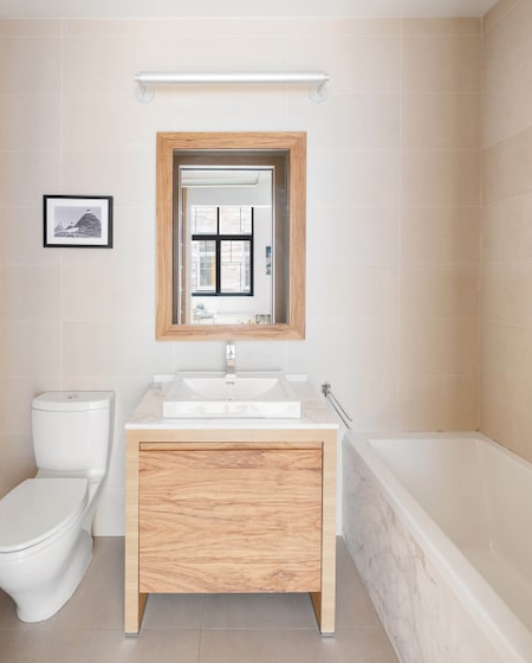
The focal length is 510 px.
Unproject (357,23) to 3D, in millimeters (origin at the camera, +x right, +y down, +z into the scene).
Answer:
(423, -1422, 2235)

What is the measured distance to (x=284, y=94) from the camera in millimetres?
2251

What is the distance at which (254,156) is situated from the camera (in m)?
2.29

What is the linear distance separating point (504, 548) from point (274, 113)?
206 cm

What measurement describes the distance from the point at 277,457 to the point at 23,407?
1.27 meters

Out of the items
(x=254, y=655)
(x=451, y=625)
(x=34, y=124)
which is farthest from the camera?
(x=34, y=124)

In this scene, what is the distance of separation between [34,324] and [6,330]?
136mm

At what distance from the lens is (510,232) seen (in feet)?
7.10

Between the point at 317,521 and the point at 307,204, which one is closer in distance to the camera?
the point at 317,521

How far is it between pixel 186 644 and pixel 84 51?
2.44 meters

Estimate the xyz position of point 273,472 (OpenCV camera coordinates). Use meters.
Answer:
(0.02, 0.49, 1.84)

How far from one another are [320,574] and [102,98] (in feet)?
7.07

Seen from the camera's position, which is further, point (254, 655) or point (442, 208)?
point (442, 208)

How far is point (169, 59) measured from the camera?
2.19 metres

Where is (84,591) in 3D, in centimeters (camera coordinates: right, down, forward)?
(-73, 103, 209)

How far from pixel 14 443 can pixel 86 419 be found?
452 millimetres

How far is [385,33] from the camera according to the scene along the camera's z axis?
2254 mm

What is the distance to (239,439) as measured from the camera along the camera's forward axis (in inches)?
71.4

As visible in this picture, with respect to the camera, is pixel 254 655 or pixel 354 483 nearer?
pixel 254 655

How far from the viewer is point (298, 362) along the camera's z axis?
7.95 ft

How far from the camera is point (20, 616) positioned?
74.8 inches

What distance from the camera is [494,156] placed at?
88.3 inches

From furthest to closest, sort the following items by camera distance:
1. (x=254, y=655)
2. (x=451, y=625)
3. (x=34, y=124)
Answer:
(x=34, y=124), (x=254, y=655), (x=451, y=625)
